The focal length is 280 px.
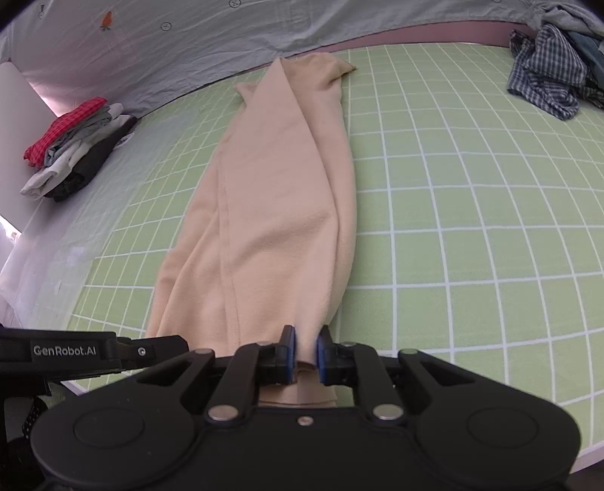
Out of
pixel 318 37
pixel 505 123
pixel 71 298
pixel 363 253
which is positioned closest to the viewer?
pixel 363 253

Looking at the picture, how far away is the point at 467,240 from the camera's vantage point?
190mm

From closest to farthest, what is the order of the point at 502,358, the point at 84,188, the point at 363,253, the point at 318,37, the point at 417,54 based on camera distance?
the point at 502,358 < the point at 363,253 < the point at 417,54 < the point at 318,37 < the point at 84,188

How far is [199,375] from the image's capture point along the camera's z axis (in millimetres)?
73

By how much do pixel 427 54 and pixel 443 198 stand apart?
1.259ft

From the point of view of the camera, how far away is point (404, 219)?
21.6 cm

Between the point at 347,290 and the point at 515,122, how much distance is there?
29.3 cm

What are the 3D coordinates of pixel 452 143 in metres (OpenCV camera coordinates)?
(0.148, -0.123, 0.246)

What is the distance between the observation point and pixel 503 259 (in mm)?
173

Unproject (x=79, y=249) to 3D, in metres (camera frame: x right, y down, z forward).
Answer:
(-0.401, -0.023, 0.372)

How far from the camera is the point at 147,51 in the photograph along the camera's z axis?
0.489m

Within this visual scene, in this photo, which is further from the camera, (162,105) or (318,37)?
(162,105)

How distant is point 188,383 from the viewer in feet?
0.216

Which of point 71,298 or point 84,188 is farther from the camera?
point 84,188

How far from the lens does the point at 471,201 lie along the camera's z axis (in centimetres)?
20.5

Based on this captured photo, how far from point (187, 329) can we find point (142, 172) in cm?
37.2

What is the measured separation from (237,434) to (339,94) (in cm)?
39.7

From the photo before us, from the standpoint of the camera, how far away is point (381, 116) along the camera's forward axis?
0.298 m

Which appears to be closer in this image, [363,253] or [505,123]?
[363,253]

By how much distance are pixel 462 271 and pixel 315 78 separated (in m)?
0.334

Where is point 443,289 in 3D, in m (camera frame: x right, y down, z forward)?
(0.093, 0.019, 0.177)

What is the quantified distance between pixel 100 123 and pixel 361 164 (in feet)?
2.322

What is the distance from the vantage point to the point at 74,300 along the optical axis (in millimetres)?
305
